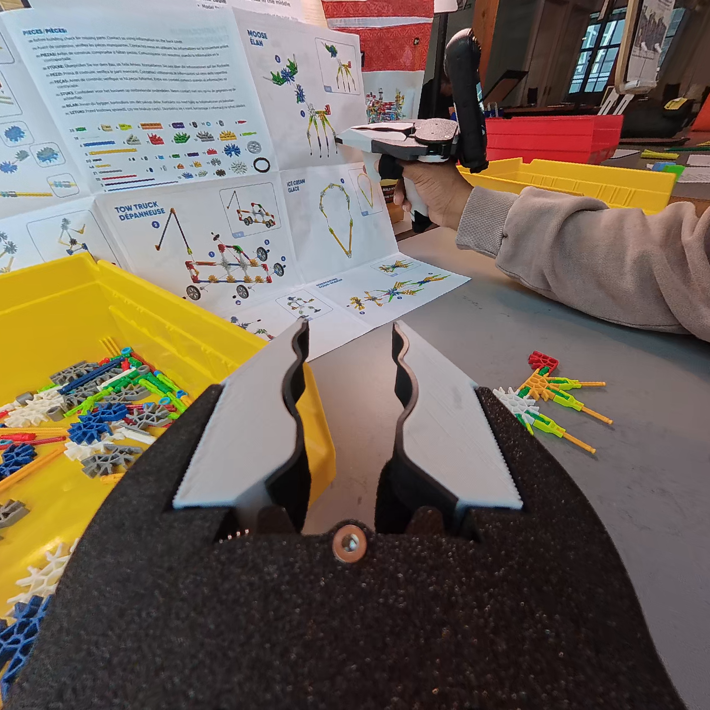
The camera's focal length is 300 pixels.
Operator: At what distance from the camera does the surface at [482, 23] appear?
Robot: The depth is 3057 mm.
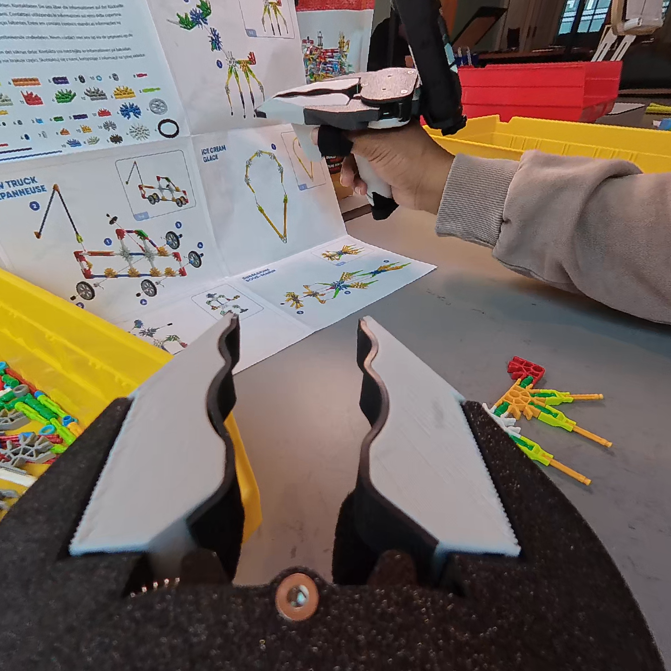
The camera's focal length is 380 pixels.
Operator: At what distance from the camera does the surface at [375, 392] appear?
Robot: The depth is 103 mm.
